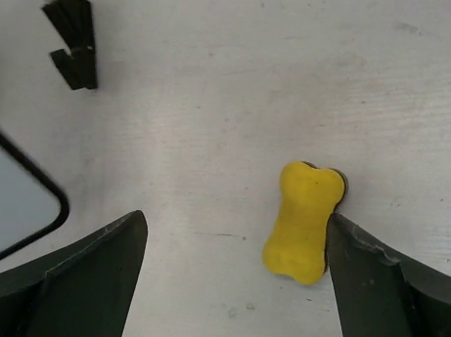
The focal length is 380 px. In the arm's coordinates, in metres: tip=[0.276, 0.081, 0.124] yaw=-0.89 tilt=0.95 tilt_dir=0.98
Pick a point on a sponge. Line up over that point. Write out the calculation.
Sponge: at (302, 222)
Spot straight below the gripper: (298, 206)
Gap right in the picture ≈ 0.003 m
Gap up in the picture ≈ -0.009 m
Picture right, in the arm's axes = (cos(yaw), sin(yaw)) = (cos(-0.89), sin(-0.89)) = (0.629, -0.777)
Picture up, in the arm's axes = (-sin(yaw), cos(yaw)) = (0.777, 0.629)
Move = gap right × picture right + gap up × picture up = 0.003 × (0.629, -0.777) + (-0.009) × (0.777, 0.629) = (-0.005, -0.008) m
New position = tip + move = (0.276, 0.081) + (-0.005, -0.008) = (0.271, 0.073) m
Length of the move = √((-0.005)² + (-0.008)²) = 0.009 m
Lined up already (within 0.02 m)? 0.009 < 0.02, so yes
